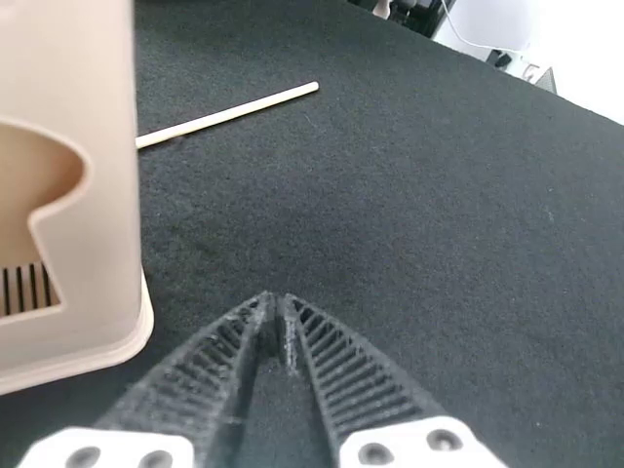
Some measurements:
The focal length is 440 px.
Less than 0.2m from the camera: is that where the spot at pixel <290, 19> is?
No
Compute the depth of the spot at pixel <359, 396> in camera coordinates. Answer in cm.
9.0cm
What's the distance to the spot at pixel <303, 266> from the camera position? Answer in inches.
8.6in
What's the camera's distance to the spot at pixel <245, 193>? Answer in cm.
23.7cm
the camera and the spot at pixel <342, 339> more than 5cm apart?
Yes
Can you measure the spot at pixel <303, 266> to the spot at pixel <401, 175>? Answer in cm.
9.8cm
